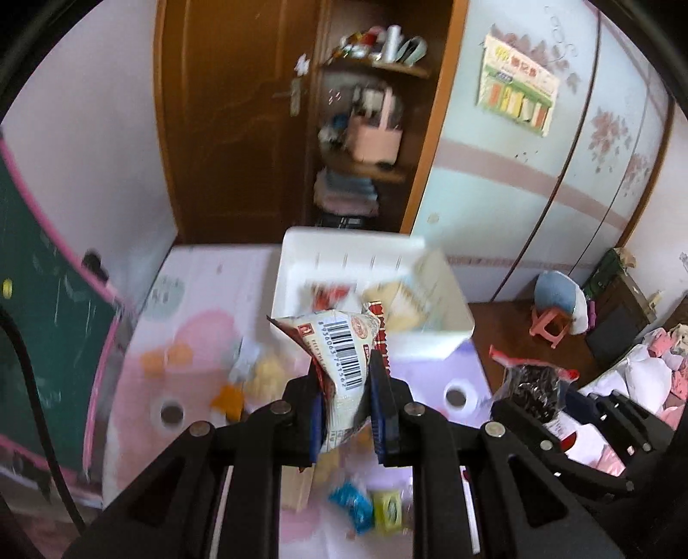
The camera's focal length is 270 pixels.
From the look of it, the white packet located at (344, 366) is 9 cm from the camera.
Comparing point (251, 179) with the table located at (201, 267), the nearer to the camera is the table located at (201, 267).
Relative to the camera, point (201, 308) sits at a depth of 46 cm.
The table located at (201, 267) and the white packet located at (344, 366) are 55 cm apart.
In this image, the depth of point (474, 143) is roughly 77 cm.
When point (191, 110) and point (265, 250) are compared by camera distance, the farther is point (191, 110).
In this photo, of point (508, 114) and point (244, 168), the more distant one is point (244, 168).
